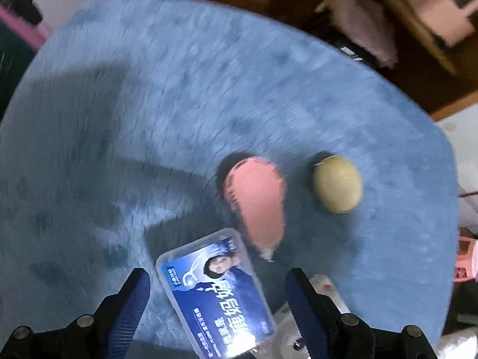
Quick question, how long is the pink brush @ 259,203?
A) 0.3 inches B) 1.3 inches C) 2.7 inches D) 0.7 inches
C
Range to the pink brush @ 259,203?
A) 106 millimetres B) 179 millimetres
B
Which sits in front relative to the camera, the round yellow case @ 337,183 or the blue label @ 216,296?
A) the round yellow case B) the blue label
B
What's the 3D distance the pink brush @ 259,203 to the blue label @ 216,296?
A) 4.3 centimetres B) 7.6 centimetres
B
